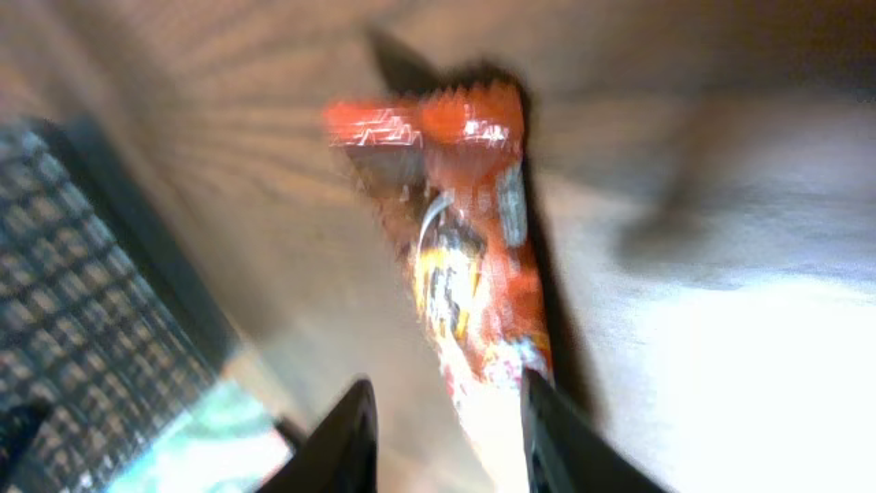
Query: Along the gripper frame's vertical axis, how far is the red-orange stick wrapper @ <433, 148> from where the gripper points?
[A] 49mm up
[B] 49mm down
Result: [A] 49mm up
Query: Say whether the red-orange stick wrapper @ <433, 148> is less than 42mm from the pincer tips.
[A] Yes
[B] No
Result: [B] No
